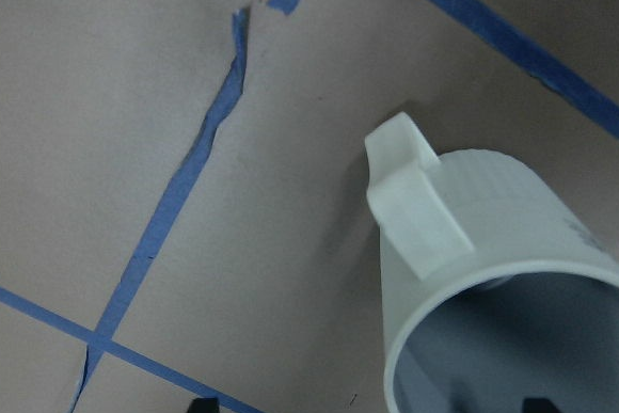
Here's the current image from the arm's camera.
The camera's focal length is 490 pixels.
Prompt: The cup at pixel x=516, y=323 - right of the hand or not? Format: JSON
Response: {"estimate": true}

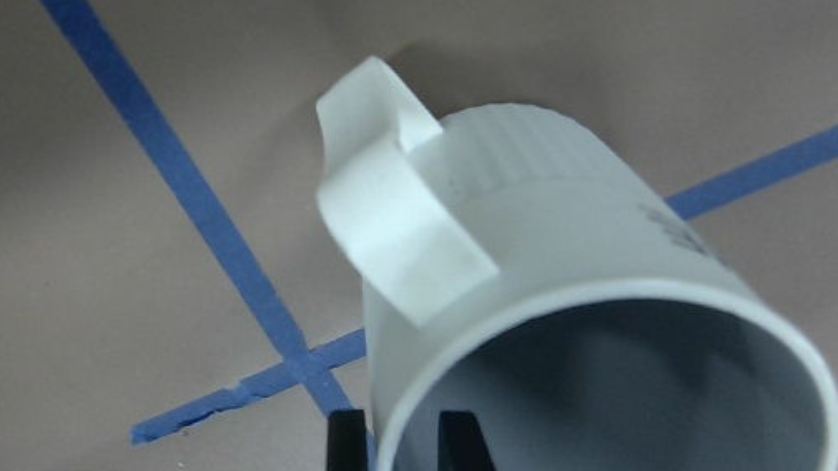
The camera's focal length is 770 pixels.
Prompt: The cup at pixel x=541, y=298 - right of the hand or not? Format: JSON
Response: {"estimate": true}

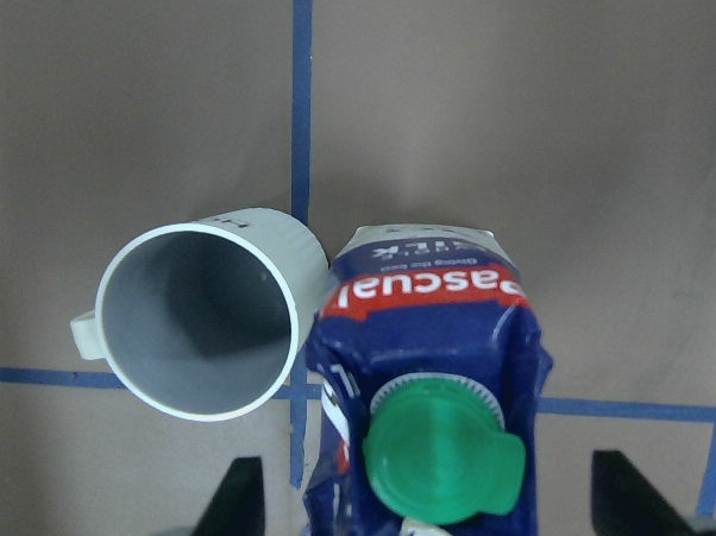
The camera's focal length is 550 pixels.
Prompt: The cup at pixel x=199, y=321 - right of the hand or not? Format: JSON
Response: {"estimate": false}

